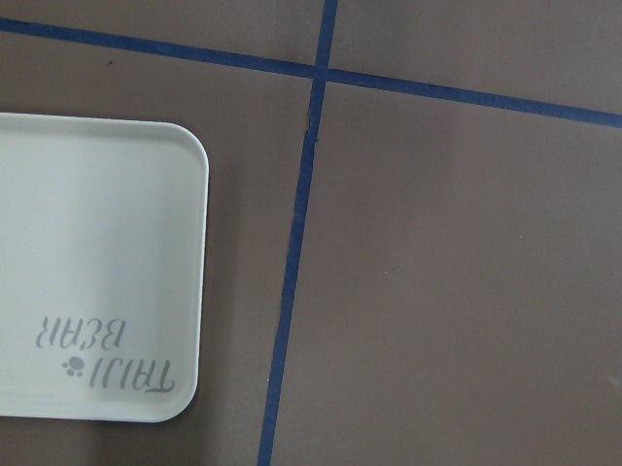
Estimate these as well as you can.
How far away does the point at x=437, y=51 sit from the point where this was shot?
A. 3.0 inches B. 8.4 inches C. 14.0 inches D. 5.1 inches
C.
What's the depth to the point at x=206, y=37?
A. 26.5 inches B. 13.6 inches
B.
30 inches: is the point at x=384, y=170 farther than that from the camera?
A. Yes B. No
B.
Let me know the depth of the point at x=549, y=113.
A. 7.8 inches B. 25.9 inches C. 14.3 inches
C.
